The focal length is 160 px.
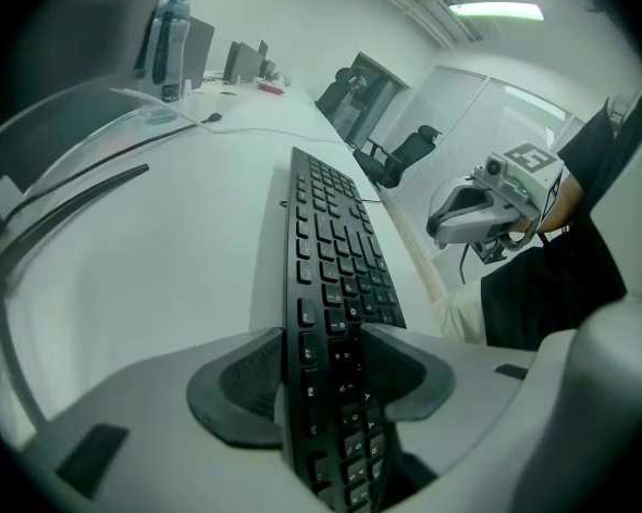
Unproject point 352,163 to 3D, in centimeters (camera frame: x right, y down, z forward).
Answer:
(8.4, -24.8, 39.7)

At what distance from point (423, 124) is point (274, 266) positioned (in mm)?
3394

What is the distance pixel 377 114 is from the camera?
8.796 ft

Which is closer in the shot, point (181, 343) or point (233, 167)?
point (181, 343)

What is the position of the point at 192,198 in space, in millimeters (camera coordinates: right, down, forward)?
(-136, -60, 140)

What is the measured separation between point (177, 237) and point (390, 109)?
4.184 metres

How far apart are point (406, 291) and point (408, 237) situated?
2.239 meters

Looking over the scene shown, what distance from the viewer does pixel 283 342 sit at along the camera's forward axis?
0.085 metres

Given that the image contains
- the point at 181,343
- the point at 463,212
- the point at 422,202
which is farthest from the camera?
the point at 422,202

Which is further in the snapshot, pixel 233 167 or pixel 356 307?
pixel 233 167

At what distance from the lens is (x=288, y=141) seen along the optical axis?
0.315 m

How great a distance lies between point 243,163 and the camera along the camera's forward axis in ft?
0.675

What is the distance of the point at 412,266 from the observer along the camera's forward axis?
0.787 ft

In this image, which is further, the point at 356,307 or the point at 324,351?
the point at 356,307

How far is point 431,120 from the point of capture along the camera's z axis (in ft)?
6.170

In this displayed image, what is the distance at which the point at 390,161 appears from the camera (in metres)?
1.516

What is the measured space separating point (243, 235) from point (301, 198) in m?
0.065

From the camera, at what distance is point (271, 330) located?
0.275 ft

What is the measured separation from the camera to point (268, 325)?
0.379 feet

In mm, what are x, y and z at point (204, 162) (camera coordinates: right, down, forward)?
(-158, -126, 174)

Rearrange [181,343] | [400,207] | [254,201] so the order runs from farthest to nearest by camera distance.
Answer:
1. [400,207]
2. [254,201]
3. [181,343]

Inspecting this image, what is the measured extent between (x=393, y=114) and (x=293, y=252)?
3.981m

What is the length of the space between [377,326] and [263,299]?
8.5 centimetres
